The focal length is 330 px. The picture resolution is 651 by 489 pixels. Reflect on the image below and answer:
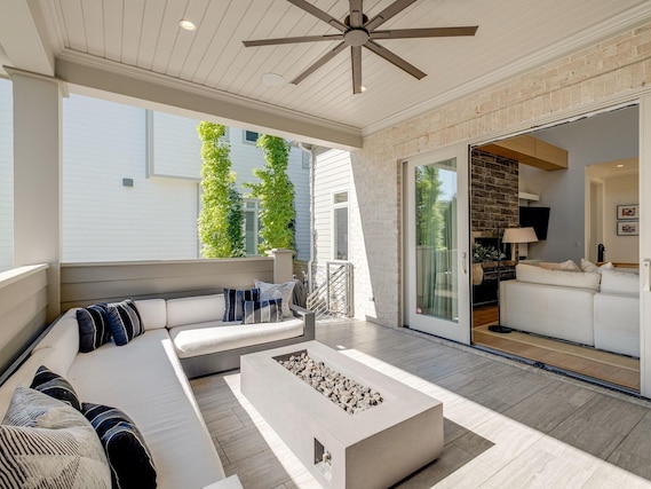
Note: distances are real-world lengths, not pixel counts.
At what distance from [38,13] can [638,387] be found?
18.6ft

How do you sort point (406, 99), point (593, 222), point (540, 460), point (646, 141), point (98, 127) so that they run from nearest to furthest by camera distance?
1. point (540, 460)
2. point (646, 141)
3. point (406, 99)
4. point (98, 127)
5. point (593, 222)

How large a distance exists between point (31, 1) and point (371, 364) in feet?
13.4

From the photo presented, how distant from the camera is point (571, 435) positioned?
7.21ft

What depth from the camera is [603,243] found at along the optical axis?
802cm

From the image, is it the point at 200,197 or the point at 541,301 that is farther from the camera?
the point at 200,197

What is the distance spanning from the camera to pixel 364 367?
2.54 m

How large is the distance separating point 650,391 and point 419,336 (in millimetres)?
2315

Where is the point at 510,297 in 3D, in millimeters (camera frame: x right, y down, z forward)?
(2704, 768, 4729)

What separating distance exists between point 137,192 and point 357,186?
476 centimetres

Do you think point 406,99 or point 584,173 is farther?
point 584,173

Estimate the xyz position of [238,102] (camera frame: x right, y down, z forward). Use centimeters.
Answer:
(-113, -184, 425)

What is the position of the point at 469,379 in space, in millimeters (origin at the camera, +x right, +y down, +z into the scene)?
(1382, 1294, 3110)

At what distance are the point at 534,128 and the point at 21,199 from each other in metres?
5.10

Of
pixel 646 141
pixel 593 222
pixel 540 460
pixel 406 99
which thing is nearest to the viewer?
pixel 540 460

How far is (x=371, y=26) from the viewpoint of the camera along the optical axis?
2.32 m

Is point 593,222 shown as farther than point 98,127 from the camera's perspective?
Yes

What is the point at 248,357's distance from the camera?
279cm

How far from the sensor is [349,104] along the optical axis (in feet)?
14.6

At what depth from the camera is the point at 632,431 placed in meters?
2.24

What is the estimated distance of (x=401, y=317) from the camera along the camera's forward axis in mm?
4919

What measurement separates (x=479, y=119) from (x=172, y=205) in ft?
21.1

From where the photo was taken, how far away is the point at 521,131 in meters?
3.54
